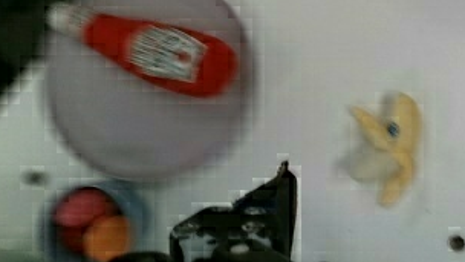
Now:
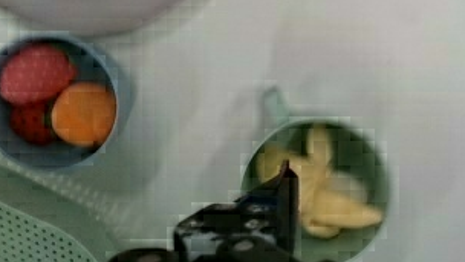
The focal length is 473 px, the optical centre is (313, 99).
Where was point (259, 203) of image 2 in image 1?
on the gripper
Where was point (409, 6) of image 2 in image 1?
out of view
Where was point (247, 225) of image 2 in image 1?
on the gripper
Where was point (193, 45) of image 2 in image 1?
out of view
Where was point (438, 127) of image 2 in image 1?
out of view
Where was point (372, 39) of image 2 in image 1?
out of view
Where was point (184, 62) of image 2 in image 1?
out of view
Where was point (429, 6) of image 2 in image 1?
out of view
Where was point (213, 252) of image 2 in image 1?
on the gripper
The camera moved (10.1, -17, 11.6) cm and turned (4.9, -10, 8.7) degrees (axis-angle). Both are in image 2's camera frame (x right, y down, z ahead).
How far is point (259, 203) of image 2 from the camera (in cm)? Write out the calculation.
In image 1: it moves with the camera, so can't triangulate
Depth by eye ≈ 12.9 cm
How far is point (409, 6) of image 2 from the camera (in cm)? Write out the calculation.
In image 1: out of view, so can't triangulate
Depth by eye ≈ 42.1 cm
